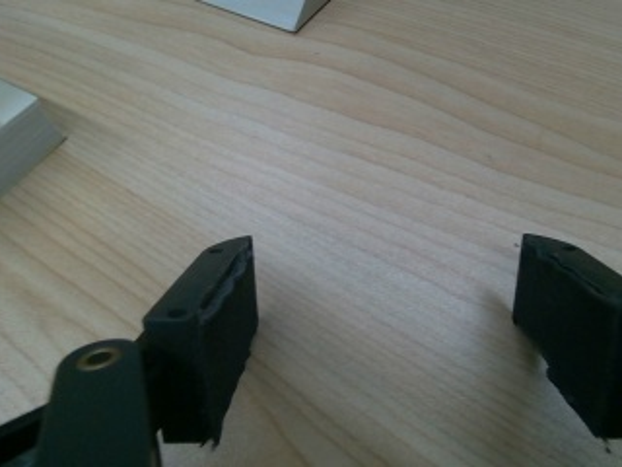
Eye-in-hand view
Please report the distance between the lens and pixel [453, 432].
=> approx. 9.0 cm
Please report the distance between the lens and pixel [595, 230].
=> approx. 11.2 cm
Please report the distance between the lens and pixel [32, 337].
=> approx. 11.1 cm
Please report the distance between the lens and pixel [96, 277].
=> approx. 11.8 cm
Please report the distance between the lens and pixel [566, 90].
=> approx. 13.9 cm
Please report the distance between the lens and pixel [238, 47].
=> approx. 16.3 cm
